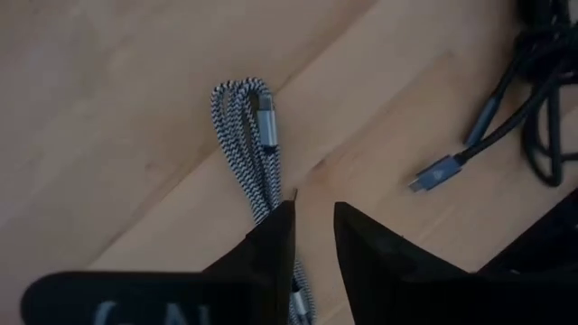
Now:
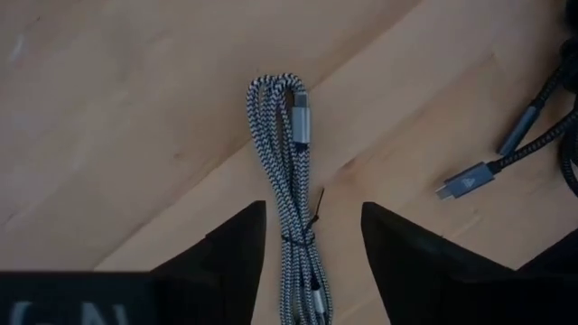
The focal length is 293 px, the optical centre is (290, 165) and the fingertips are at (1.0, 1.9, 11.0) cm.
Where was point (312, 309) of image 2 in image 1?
[293, 311]
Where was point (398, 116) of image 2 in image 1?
[366, 114]
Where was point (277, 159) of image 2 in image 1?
[247, 163]
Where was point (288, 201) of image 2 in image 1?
[261, 204]
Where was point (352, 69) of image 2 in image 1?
[318, 69]
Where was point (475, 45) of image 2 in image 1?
[432, 43]
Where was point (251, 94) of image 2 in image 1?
[215, 100]
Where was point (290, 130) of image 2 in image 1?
[257, 133]
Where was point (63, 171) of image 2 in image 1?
[29, 188]
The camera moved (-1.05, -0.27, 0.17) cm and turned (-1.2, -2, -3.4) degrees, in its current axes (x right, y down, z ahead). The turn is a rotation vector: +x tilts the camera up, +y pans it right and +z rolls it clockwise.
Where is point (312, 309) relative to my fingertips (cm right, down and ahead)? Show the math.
Match in image 1: (293, 311)
Lens distortion: small
With the camera's turn undone = (293, 311) rotated by (1.2, 2, 3.4) degrees = (295, 304)
Disparity in x = 295 − 312 = -17 px
Pixels from centre = 295 − 290 = 5 px
Depth = (focal length × move right − pixels from centre × move ahead) / disparity = (293 × (-1.05) − 5 × 0.17) / (-17) = (-307.65 − 0.85) / (-17) = -308.5 / (-17) = 18.1 cm
Right of the camera = (x − centre x) × depth / focal length = (312 − 290) × 18.1 / 293 = 1.4 cm
Down from the camera = (y − centre y) × depth / focal length = (309 − 165) × 18.1 / 293 = 8.9 cm
From the fingertips = (right, down, depth) − fingertips = (1.4, 8.9, 18.1) − (1.0, 1.9, 11.0) = (0.4, 7.0, 7.1) cm
Would closing now pinch that exact spot? no
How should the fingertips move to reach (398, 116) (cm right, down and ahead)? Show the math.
Match in image 1: (366, 114)
Lens distortion: small
With the camera's turn undone = (366, 114) rotated by (1.2, 2, 3.4) degrees = (380, 112)
Disparity in x = 380 − 398 = -18 px
Pixels from centre = 380 − 290 = 90 px
Depth = (focal length × move right − pixels from centre × move ahead) / disparity = (293 × (-1.05) − 90 × 0.17) / (-18) = (-307.65 − 15.3) / (-18) = -322.95 / (-18) = 17.9 cm
Right of the camera = (x − centre x) × depth / focal length = (398 − 290) × 17.9 / 293 = 6.6 cm
Down from the camera = (y − centre y) × depth / focal length = (116 − 165) × 17.9 / 293 = -3.0 cm
From the fingertips = (right, down, depth) − fingertips = (6.6, -3.0, 17.9) − (1.0, 1.9, 11.0) = (5.6, -4.9, 6.9) cm
Would closing now pinch that exact spot? no
